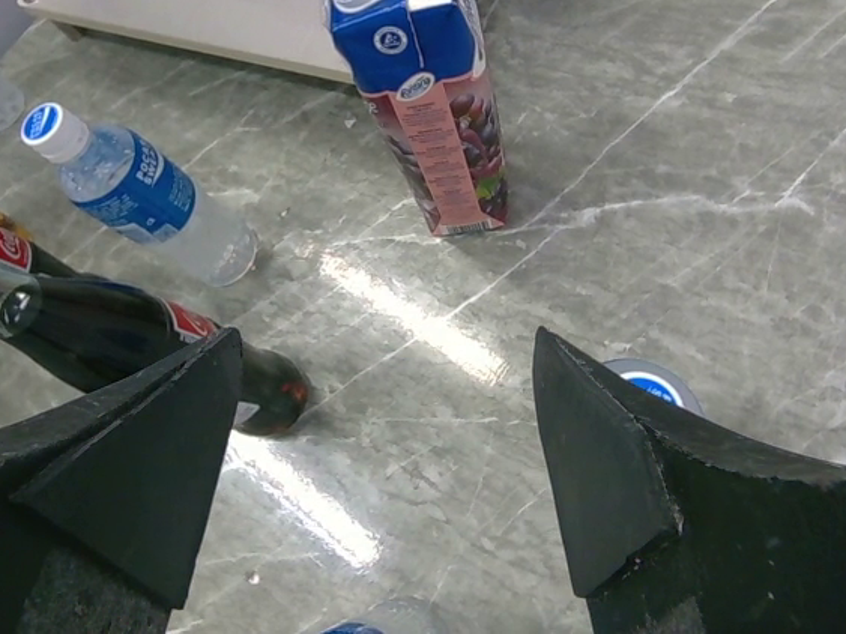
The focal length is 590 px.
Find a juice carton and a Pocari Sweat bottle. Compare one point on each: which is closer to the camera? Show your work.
Juice carton: pixel (401, 9), depth ≈ 27.3 cm
Pocari Sweat bottle: pixel (114, 176), depth ≈ 37.6 cm
Compare the depths: 27.3 < 37.6
Answer: juice carton
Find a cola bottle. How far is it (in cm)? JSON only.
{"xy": [90, 332], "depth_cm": 27.6}
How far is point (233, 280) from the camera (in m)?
0.514
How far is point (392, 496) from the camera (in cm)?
41.8
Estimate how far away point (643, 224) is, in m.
0.439
